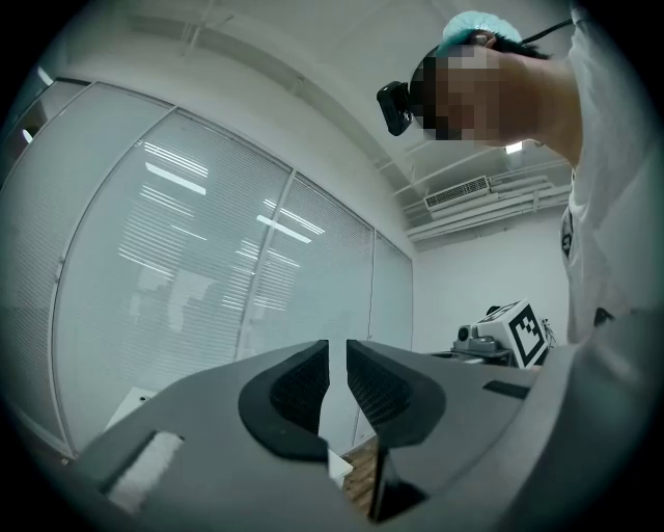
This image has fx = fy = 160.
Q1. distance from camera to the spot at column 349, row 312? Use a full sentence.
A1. The distance from the camera to the spot at column 349, row 312 is 4.1 ft.

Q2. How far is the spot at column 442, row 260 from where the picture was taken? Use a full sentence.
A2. Seen from the camera, the spot at column 442, row 260 lies at a depth of 6.9 ft.

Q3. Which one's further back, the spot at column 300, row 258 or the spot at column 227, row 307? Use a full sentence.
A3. Of the two, the spot at column 300, row 258 and the spot at column 227, row 307, the farther is the spot at column 300, row 258.

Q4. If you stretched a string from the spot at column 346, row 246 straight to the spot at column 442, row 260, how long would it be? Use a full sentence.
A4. The spot at column 346, row 246 and the spot at column 442, row 260 sit about 5.7 ft from each other.

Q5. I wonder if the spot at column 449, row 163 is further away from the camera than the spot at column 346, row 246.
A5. Yes.

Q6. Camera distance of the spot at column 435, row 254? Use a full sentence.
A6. The distance from the camera to the spot at column 435, row 254 comes out to 7.3 ft.

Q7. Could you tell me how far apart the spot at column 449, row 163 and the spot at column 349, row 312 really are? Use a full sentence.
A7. In the real scene, the spot at column 449, row 163 and the spot at column 349, row 312 are separated by 7.7 ft, point to point.

